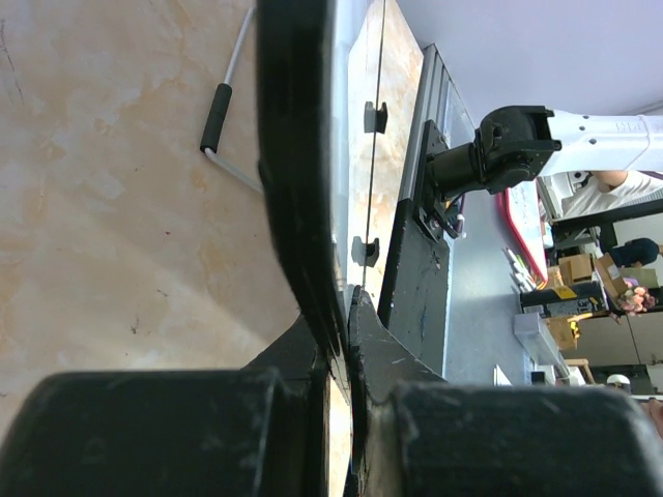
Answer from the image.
The spot at (88, 106) is it farther from camera than the spot at (178, 82)?
Answer: No.
The spot at (248, 137) is it farther from camera than the spot at (115, 185)?
Answer: Yes.
The spot at (62, 297) is it farther from camera than the spot at (447, 98)?
Answer: No.
In this picture, how far from the camera is the spot at (628, 333)?
Answer: 313.1 centimetres.
Estimate the distance that separates the spot at (62, 297) and the spot at (628, 333).
Answer: 386.4 centimetres.
Distance between the spot at (178, 82) and the spot at (115, 185) please
Answer: 8.3 centimetres.
How far off is the spot at (88, 106) from the spot at (248, 137)?
Answer: 10.4 centimetres.
